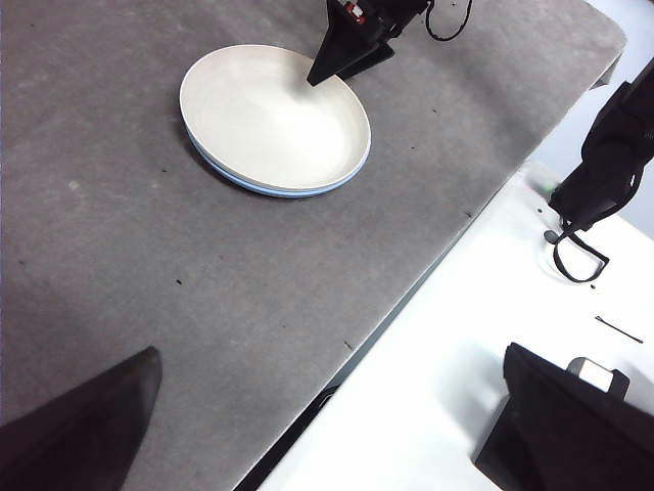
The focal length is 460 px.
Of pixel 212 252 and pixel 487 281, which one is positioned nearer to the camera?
pixel 212 252

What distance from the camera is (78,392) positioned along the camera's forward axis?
96 millimetres

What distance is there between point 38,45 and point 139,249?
0.898 ft

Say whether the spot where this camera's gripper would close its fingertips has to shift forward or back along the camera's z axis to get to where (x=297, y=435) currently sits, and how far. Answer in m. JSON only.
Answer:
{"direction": "forward", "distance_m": 0.244}

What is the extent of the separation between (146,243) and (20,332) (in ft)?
0.38

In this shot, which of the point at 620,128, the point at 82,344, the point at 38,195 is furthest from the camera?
the point at 620,128

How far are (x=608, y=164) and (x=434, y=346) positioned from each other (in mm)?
254

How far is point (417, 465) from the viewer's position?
14.66 inches

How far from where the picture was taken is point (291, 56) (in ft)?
1.79

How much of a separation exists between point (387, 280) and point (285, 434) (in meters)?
0.17

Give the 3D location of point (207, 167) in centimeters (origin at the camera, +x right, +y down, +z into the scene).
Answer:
(-12.8, -8.0, 46.9)

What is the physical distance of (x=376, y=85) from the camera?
23.59 inches

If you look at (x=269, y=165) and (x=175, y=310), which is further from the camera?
(x=269, y=165)

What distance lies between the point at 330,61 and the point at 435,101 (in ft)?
0.60

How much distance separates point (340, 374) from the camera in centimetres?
40.1

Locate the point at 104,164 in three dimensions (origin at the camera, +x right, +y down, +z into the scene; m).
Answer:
(-0.217, -0.077, 0.441)

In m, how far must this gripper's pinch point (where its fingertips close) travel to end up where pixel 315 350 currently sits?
0.28

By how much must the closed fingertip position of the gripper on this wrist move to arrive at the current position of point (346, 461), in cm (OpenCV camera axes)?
(0.9, 13.8, 23.9)

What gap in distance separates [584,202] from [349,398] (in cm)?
33.7

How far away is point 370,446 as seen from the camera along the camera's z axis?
0.37 meters

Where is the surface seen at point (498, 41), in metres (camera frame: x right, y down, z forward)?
(0.252, -0.315, 0.719)

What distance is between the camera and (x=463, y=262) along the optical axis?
1.600ft

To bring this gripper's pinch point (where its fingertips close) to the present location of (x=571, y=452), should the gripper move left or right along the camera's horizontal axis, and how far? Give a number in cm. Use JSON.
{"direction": "right", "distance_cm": 4.6}

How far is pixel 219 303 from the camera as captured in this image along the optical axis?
401 mm

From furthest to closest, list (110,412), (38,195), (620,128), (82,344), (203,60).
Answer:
(203,60) > (620,128) > (38,195) > (82,344) > (110,412)

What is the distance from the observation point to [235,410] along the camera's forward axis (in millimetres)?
361
